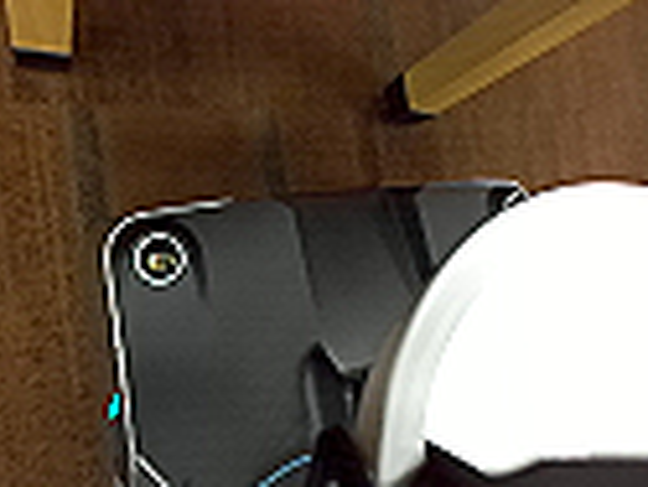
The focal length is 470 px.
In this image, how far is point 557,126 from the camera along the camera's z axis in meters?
1.285

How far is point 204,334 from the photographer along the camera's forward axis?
50.1cm

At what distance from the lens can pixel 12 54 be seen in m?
0.689

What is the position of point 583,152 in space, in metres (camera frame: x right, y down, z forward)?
(0.692, -0.244, 1.325)

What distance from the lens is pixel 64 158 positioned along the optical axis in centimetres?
71.0

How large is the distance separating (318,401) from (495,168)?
2.730ft

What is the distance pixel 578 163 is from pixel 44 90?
1.267 m

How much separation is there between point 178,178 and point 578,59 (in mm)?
1170

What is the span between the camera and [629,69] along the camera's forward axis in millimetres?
1467

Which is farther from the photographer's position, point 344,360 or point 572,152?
point 572,152

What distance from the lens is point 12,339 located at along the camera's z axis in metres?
0.652

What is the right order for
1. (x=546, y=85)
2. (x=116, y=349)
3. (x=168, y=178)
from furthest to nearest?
(x=546, y=85), (x=168, y=178), (x=116, y=349)

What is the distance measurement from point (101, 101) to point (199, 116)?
6.46 inches

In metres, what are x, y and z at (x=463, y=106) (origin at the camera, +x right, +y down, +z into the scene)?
(0.326, -0.323, 1.135)

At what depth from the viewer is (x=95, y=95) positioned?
29.18 inches

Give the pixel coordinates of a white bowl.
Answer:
(557,339)

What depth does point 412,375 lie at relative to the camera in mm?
169

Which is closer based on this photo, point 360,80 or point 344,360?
point 344,360
